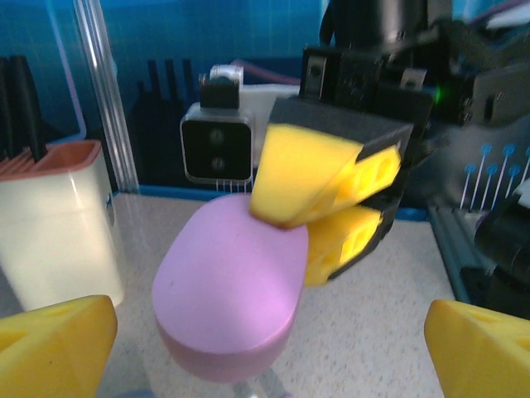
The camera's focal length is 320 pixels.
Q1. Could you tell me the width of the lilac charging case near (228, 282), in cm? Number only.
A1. 4

